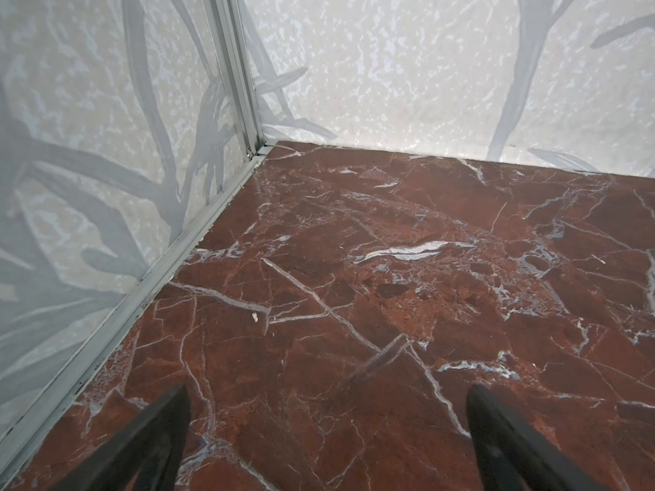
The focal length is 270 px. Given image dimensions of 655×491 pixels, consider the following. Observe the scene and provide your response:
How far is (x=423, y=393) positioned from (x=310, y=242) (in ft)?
0.54

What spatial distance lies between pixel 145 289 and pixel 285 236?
16.8 cm

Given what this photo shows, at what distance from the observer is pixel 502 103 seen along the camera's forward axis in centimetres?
36.5

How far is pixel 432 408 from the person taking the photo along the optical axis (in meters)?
0.18

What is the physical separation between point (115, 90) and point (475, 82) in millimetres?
417

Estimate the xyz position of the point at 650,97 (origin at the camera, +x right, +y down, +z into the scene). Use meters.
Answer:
(0.383, -0.164, 0.320)

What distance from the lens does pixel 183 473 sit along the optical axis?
166 millimetres

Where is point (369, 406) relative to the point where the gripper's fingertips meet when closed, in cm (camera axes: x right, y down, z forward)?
(2.7, 5.1, 9.0)

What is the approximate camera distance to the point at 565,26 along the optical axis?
0.30 metres

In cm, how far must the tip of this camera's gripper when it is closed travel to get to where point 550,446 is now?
6.1

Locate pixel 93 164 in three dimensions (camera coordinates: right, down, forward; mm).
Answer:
(-222, -72, 264)

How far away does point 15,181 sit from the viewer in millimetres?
213

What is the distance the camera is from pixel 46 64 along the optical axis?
220 millimetres

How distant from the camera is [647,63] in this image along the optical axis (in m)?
0.30

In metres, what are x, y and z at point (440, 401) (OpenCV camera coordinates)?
(0.076, 0.099, 0.185)

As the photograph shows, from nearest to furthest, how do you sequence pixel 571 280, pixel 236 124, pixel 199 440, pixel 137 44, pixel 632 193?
pixel 199 440, pixel 571 280, pixel 137 44, pixel 632 193, pixel 236 124

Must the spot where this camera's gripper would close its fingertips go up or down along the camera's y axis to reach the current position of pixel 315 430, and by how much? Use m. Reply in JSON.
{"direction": "down", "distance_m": 0.061}

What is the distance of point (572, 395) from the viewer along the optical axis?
18.3 cm

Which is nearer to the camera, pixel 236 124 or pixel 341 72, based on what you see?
pixel 341 72

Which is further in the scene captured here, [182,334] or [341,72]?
[341,72]

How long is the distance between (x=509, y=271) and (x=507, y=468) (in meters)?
0.21

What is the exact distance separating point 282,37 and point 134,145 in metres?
0.24

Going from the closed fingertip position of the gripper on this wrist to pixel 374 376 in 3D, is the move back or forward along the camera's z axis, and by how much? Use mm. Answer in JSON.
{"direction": "forward", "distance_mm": 103}

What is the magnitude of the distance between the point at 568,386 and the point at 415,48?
37.4 cm

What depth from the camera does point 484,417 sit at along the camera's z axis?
0.276 ft

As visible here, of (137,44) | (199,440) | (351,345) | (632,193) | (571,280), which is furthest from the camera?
(632,193)

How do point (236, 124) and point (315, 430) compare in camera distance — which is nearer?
point (315, 430)
